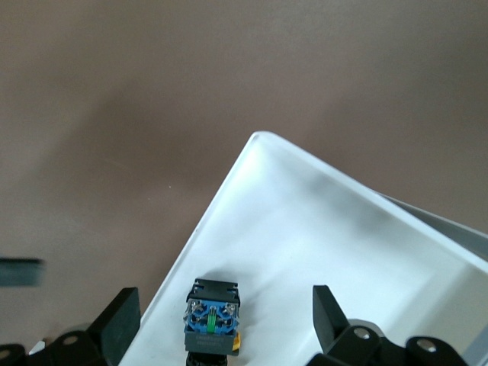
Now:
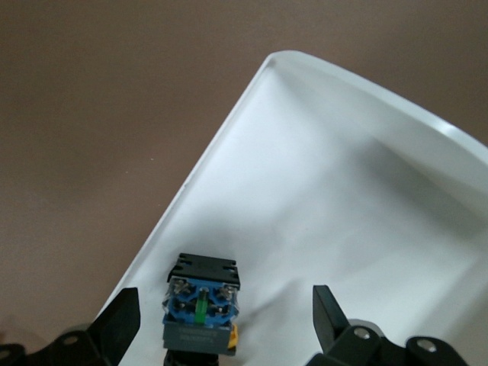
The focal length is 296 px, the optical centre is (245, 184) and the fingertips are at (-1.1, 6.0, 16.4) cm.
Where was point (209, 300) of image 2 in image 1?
[217, 315]
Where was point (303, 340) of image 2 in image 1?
[291, 343]
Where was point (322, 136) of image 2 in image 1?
[298, 189]
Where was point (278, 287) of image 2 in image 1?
[269, 304]
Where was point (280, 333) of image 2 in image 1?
[273, 338]
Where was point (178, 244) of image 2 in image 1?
[193, 272]
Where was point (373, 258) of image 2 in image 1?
[345, 278]
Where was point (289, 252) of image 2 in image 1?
[278, 276]
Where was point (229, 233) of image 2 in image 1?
[232, 262]
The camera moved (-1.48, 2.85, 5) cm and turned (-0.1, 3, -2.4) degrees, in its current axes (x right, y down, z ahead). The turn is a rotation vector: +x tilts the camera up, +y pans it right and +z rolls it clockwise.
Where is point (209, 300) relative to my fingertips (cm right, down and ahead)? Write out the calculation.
Match in image 1: (217, 315)
Lens distortion: small
With the camera's turn undone = (217, 315) rotated by (0.1, -3, 2.4) degrees = (196, 314)
Shift in y = 314 - 300 = 14 px
Pixels from centre = 314 - 184 = 130 px
Depth = (focal length * move down - pixels from centre * move ahead) / shift = (296 * 2.85 - 130 * 5) / 14 = (843.6 - 650) / 14 = 193.6 / 14 = 13.8 cm
Right of the camera = (x - centre x) * depth / focal length = (209 - 245) * 13.8 / 296 = -1.7 cm
Down from the camera = (y - centre y) * depth / focal length = (300 - 184) * 13.8 / 296 = 5.4 cm
Offset = (right, down, depth) - fingertips = (-1.7, 5.4, 13.8) - (-1.1, 6.0, 16.4) = (-0.6, -0.6, -2.6) cm
Between the fingers? yes
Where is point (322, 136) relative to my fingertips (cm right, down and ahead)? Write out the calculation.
Match in image 1: (298, 189)
Lens distortion: small
With the camera's turn undone = (298, 189) rotated by (0.1, -3, 2.4) degrees = (282, 190)
Shift in y = 190 - 136 = 54 px
Pixels from centre = 190 - 184 = 6 px
Depth = (focal length * move down - pixels from centre * move ahead) / shift = (296 * 2.85 - 6 * 5) / 54 = (843.6 - 30) / 54 = 813.6 / 54 = 15.1 cm
Right of the camera = (x - centre x) * depth / focal length = (322 - 245) * 15.1 / 296 = 3.9 cm
Down from the camera = (y - centre y) * depth / focal length = (136 - 184) * 15.1 / 296 = -2.4 cm
Offset = (right, down, depth) - fingertips = (3.9, -2.4, 15.1) - (-1.1, 6.0, 16.4) = (5.0, -8.4, -1.3) cm
Between the fingers? no
